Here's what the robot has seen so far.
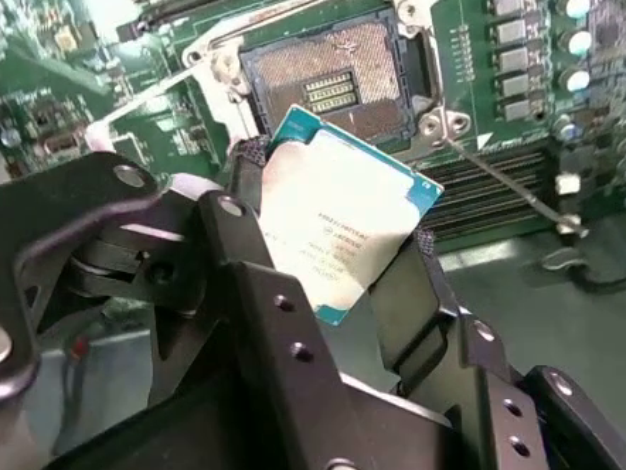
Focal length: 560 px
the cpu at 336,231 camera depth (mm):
149
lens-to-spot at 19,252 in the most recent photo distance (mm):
74
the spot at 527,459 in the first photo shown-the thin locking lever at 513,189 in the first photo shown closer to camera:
spot at 527,459 in the first photo shown
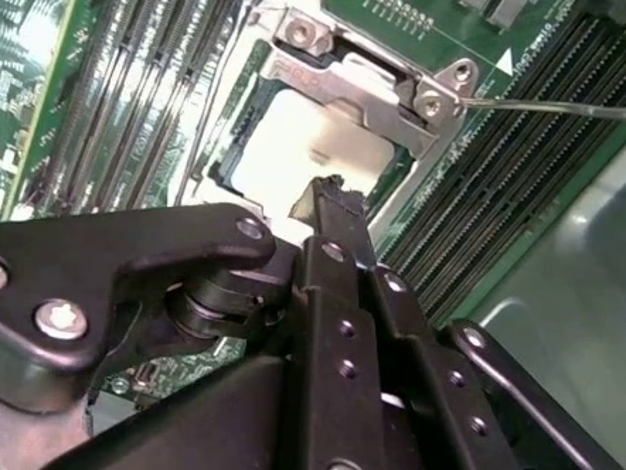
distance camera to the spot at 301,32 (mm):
164
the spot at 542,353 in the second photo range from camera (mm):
190
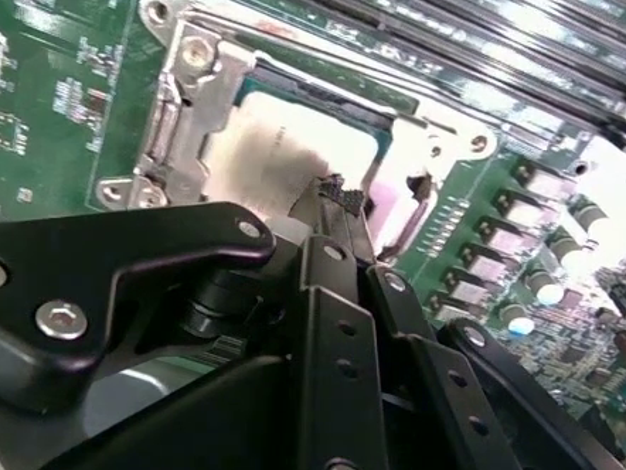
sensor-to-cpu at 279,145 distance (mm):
153
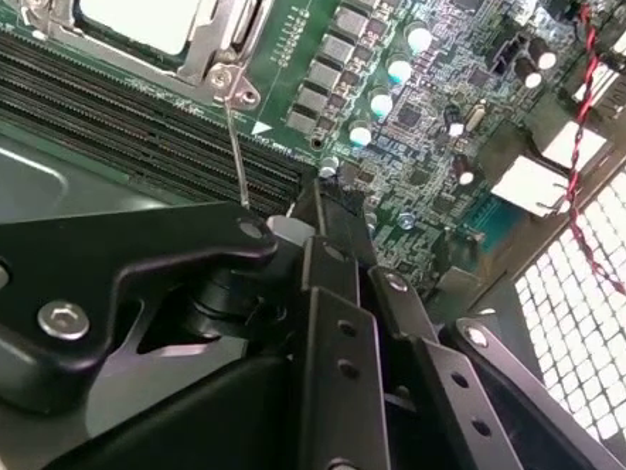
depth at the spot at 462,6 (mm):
191
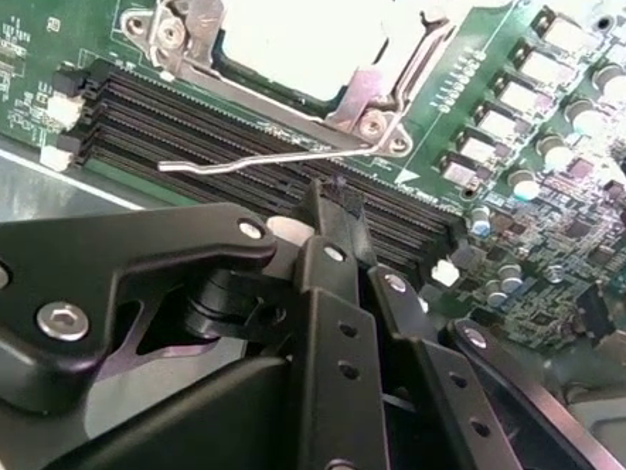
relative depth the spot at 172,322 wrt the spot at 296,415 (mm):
36
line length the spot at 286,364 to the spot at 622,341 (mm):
168
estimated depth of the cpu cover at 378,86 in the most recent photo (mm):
174
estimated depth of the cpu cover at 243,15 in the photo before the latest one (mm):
191
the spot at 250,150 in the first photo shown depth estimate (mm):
140
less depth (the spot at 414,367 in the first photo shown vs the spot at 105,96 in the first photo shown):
spot at 414,367 in the first photo shown
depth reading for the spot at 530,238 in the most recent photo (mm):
213
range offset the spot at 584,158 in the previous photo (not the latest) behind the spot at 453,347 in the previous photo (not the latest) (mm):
74
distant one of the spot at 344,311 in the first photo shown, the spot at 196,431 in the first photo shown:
spot at 344,311 in the first photo shown
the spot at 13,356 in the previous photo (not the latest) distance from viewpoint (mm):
64
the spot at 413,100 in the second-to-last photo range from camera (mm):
212
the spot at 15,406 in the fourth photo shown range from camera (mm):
68
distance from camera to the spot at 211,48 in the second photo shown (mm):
167
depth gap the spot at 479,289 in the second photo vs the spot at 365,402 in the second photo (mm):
142
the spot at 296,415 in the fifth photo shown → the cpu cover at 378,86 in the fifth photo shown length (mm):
125
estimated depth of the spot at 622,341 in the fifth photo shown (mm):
208
